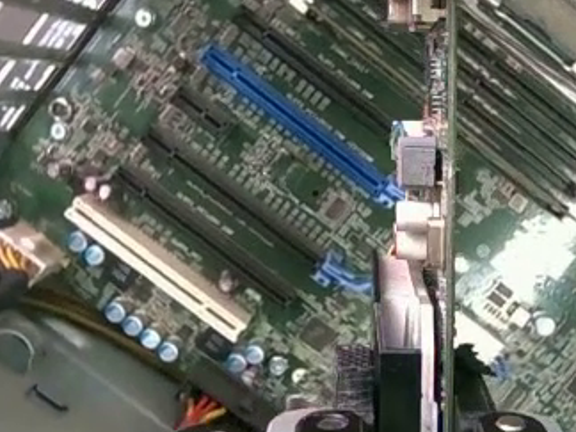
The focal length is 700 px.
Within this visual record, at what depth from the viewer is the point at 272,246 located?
0.976 feet

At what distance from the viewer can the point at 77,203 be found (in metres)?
0.290

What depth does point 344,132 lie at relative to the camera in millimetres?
288

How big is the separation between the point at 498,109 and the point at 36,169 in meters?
0.194

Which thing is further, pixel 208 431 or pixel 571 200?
pixel 571 200

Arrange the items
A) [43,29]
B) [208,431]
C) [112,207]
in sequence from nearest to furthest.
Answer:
1. [208,431]
2. [43,29]
3. [112,207]

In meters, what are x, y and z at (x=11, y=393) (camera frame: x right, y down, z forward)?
(-0.091, 0.058, 0.249)

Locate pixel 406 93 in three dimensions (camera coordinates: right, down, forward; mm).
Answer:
(48, -50, 281)

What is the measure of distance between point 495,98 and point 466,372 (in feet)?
0.550

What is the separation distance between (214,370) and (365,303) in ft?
0.225

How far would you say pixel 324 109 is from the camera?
0.941 ft

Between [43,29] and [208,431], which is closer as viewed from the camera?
[208,431]

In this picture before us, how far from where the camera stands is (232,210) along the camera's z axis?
0.296m

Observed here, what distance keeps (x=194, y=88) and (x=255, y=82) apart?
2.8 cm

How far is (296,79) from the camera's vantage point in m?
0.286

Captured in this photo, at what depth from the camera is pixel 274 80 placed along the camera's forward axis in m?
0.287

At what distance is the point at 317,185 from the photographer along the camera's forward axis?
293 mm

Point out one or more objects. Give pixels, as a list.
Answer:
- gpu (422, 255)
